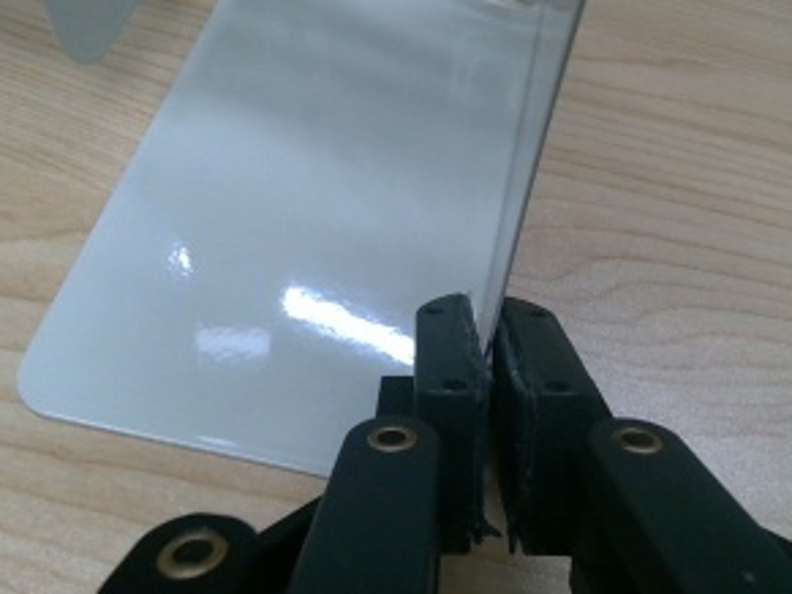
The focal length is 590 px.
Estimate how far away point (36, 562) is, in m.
0.099
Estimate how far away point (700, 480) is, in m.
0.063
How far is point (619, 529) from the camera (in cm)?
6.1
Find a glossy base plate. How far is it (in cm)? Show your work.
Pixel: (314, 208)
Endpoints: (134, 161), (507, 262)
Apparent span = √((507 − 134)² + (262 − 161)²) = 386 px
Physical span ≈ 9.0 cm
Depth = focal length × physical span / apparent span = 590 × 9.0 / 386 = 13.8 cm
